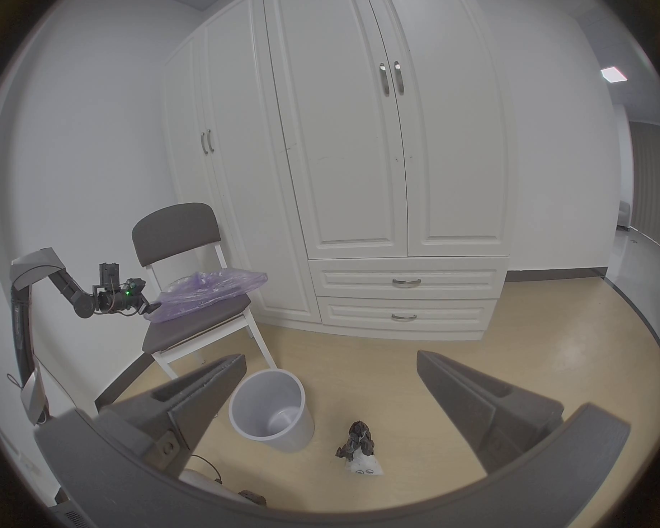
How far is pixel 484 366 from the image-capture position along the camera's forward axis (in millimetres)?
593

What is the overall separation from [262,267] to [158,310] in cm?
50.5

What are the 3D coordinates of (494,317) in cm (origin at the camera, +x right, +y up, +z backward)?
(91.6, -29.7, -80.4)

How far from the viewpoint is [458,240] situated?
0.568m

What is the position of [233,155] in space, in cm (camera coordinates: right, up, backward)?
(-40.7, 46.0, -66.5)

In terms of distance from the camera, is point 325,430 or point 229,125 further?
point 229,125

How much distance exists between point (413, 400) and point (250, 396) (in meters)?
0.577

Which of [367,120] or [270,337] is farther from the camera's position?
[270,337]

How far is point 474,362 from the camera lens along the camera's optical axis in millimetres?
626

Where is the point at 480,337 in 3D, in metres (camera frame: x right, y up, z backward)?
(0.717, -0.349, -0.701)

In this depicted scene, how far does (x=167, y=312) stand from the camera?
1.457 feet

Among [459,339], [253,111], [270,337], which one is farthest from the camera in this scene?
[270,337]

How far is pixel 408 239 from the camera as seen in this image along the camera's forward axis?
0.623m

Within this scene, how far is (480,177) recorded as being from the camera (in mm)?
459

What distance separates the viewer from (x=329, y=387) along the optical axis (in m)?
0.677

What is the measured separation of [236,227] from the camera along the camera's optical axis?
0.824 metres

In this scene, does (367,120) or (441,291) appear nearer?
(367,120)

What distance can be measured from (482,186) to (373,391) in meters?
0.826

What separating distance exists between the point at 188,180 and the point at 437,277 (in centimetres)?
127.6

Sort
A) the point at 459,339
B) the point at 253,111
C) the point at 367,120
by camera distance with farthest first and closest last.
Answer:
the point at 459,339
the point at 253,111
the point at 367,120

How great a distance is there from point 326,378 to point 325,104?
103.8cm

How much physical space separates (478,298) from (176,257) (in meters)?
1.717

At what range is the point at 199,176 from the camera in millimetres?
760
